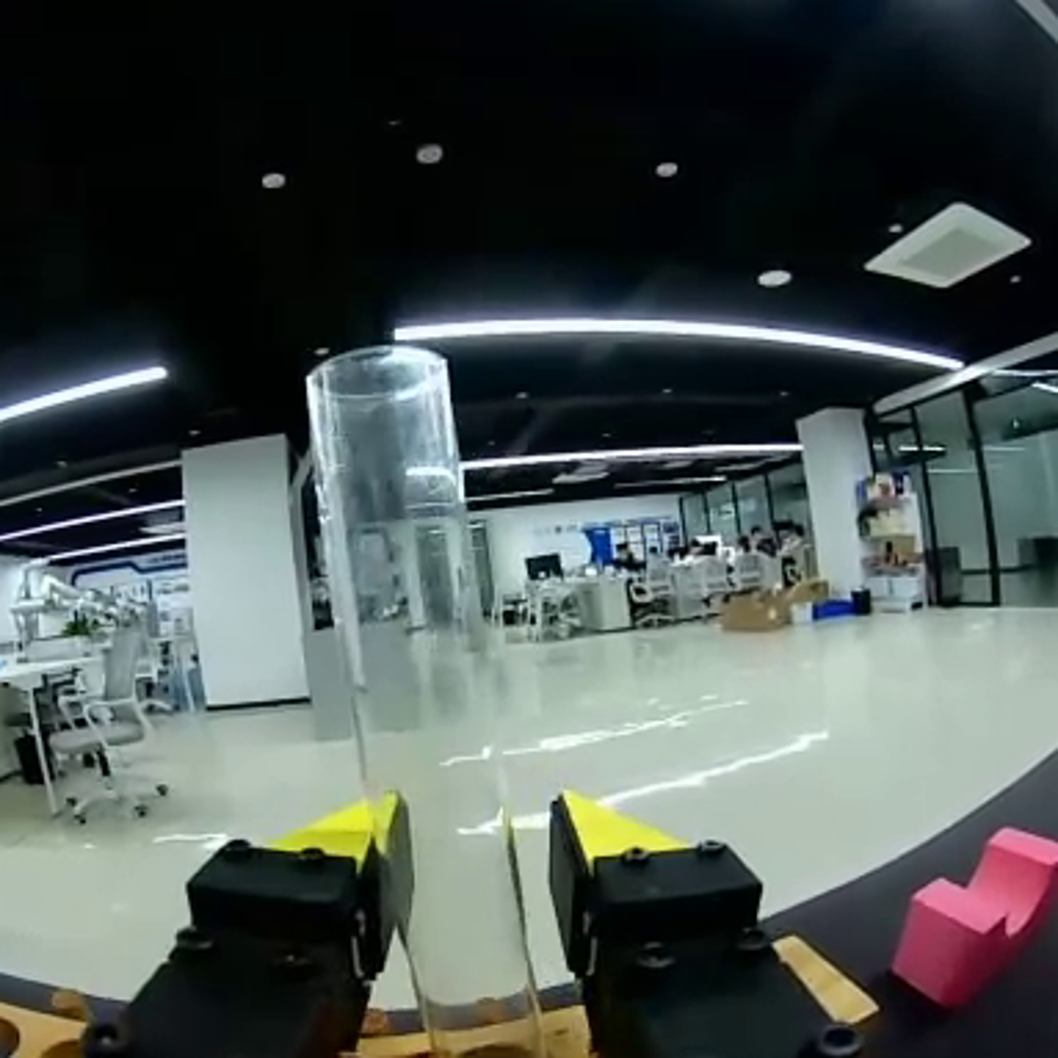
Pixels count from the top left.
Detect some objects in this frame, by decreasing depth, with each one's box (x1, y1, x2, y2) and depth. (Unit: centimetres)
white office chair: [732, 552, 779, 591]; 565.3 cm
white office chair: [696, 555, 735, 613]; 564.9 cm
white office chair: [627, 558, 674, 627]; 561.8 cm
white desk: [566, 577, 633, 633]; 555.8 cm
white office chair: [530, 580, 580, 641]; 550.4 cm
cardboard box: [721, 591, 790, 633]; 546.5 cm
cardboard box: [867, 533, 920, 566]; 490.3 cm
white office chair: [50, 624, 169, 823]; 254.2 cm

